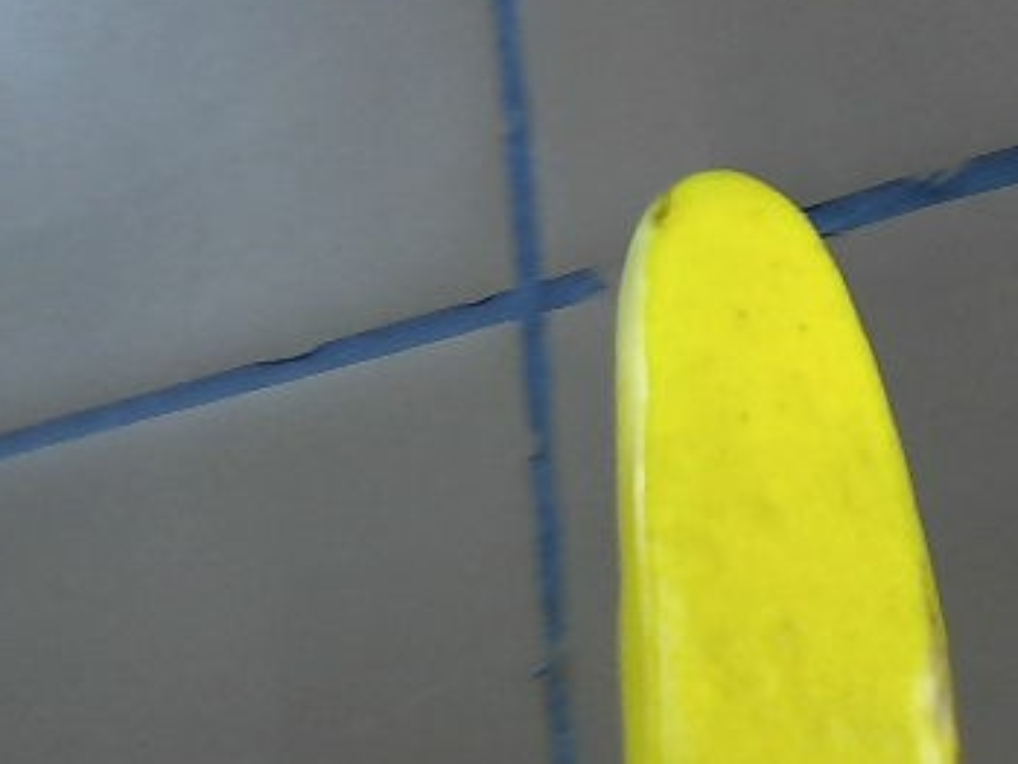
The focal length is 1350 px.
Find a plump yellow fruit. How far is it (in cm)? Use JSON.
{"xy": [789, 701], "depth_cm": 11.9}
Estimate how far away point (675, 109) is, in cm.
40.2
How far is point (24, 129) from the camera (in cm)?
55.9
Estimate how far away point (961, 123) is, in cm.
35.6
